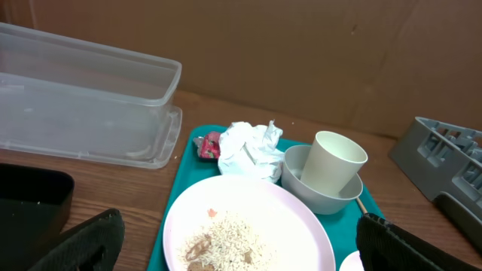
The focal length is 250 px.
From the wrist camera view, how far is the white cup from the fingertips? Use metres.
0.251
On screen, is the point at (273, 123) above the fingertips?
Yes
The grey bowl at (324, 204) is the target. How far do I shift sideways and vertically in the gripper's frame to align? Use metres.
right: 0.111, down: 0.155
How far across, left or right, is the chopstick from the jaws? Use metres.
right: 0.186
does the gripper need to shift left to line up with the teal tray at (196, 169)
Yes
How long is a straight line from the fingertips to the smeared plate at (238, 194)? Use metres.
0.239
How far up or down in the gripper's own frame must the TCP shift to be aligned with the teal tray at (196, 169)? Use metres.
down: 0.133
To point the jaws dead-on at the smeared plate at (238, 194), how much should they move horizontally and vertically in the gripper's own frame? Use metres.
left: 0.005, down: 0.144
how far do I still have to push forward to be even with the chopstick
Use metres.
0.226
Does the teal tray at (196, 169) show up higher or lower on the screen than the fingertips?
Higher
